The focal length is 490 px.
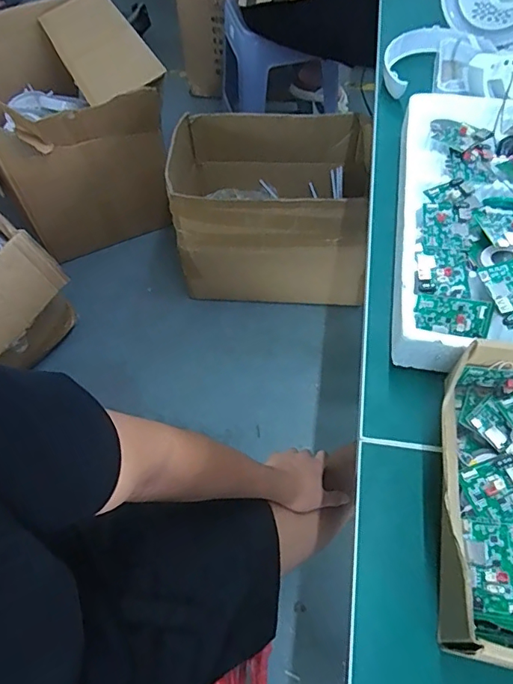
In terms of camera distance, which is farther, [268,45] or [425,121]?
[268,45]

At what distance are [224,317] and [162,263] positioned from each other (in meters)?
0.261

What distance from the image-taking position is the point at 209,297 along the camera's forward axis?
1.341 metres

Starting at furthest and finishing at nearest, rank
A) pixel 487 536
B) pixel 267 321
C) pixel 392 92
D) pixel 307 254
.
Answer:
pixel 267 321, pixel 307 254, pixel 392 92, pixel 487 536

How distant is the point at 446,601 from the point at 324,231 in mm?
907

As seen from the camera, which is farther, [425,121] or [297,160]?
[297,160]

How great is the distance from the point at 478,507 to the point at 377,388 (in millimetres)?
121

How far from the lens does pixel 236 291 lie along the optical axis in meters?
1.310

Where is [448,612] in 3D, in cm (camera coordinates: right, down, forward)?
(12.9, 18.2, 32.6)

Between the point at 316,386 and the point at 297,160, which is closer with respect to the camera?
the point at 316,386

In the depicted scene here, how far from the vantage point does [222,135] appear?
1283 mm

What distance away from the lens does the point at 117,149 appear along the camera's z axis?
4.171ft

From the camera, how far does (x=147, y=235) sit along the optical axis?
59.21 inches

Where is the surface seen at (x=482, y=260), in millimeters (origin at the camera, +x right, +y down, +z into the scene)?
(201, -72, 432)

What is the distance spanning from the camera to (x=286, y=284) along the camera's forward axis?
1.273m

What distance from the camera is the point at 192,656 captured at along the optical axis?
49.8 centimetres

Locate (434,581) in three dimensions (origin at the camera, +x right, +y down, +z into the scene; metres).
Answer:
(0.125, 0.168, 0.341)

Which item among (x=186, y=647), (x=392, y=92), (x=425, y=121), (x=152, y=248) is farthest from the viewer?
(x=152, y=248)

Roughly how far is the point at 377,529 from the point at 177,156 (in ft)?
3.908

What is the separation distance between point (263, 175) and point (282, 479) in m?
1.023

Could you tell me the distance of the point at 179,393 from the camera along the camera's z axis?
4.116ft

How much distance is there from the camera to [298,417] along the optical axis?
3.794ft

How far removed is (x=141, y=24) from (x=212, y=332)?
60.60 inches
